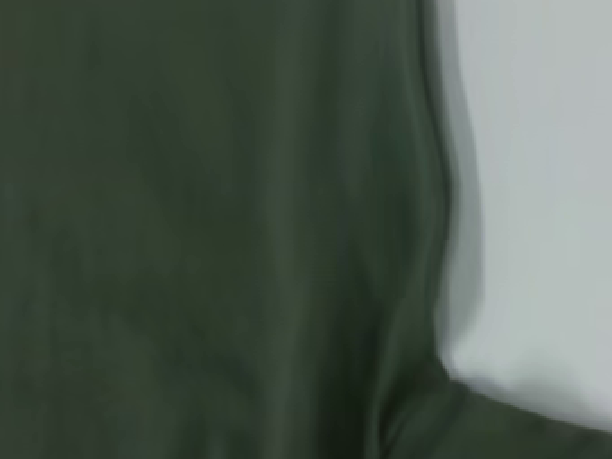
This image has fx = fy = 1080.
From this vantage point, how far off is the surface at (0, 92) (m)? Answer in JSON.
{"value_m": 0.348}
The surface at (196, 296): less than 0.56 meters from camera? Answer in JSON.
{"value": true}
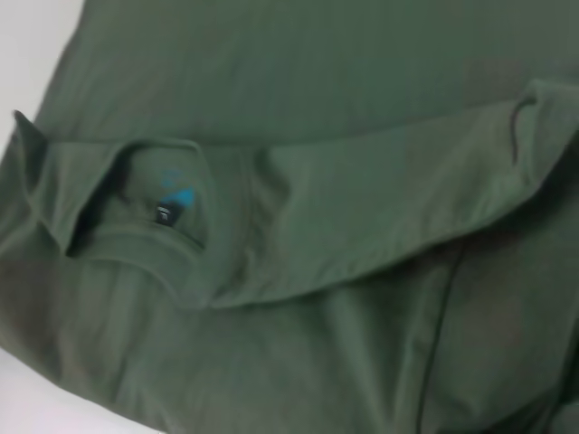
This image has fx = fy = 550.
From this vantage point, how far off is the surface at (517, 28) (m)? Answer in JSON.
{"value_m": 0.244}
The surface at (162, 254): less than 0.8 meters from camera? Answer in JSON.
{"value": true}
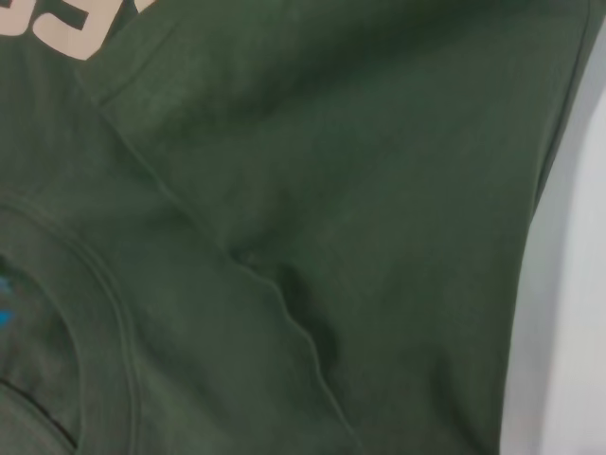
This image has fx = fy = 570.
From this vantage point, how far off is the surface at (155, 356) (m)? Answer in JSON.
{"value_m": 0.230}
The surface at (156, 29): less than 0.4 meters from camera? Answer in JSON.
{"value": true}
